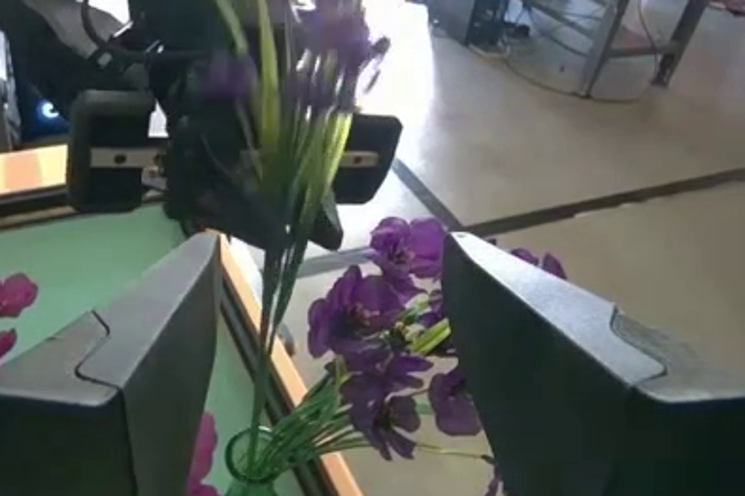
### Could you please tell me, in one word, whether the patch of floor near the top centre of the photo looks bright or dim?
Bright

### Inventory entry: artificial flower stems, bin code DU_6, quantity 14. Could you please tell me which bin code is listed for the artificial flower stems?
DU_6

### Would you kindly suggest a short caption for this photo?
Robot grippers around purple flowers

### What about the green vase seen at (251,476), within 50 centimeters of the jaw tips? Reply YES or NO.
YES

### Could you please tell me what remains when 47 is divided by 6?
The remainder is 5, because 6 times 7 is 42.

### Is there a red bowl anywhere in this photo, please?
No, there is no red bowl in view.

